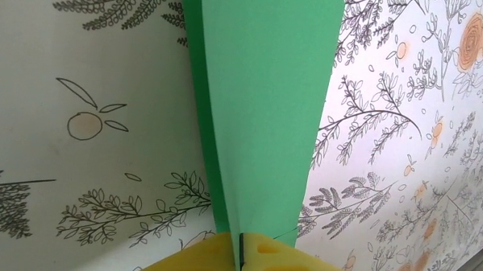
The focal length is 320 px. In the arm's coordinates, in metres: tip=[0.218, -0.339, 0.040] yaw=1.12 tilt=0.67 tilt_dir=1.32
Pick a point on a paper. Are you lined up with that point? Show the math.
Paper: pixel (264, 77)
Spot straight below the gripper: (194, 211)
Gap right in the picture ≈ 0.028 m
Gap up in the picture ≈ 0.046 m
Picture right, in the arm's axes = (cos(yaw), sin(yaw)) = (cos(1.12), sin(1.12)) = (0.436, 0.900)
Picture up, in the arm's axes = (-sin(yaw), cos(yaw)) = (-0.900, 0.436)
Move = gap right × picture right + gap up × picture up = 0.028 × (0.436, 0.900) + 0.046 × (-0.900, 0.436) = (-0.029, 0.045) m
Goal = tip + move = (0.218, -0.339) + (-0.029, 0.045) = (0.189, -0.294) m
Distance to move = √((-0.029)² + 0.045²) = 0.054 m
Lined up (within 0.02 m)? 0.054 ≥ 0.02, so no
